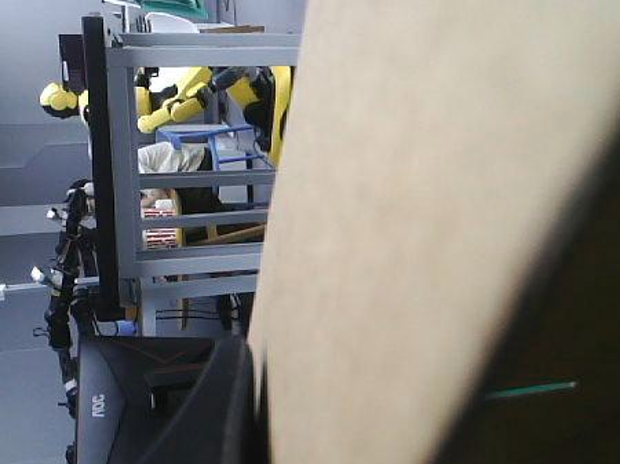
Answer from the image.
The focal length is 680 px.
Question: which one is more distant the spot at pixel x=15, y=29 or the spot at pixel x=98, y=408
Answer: spot at pixel x=15, y=29

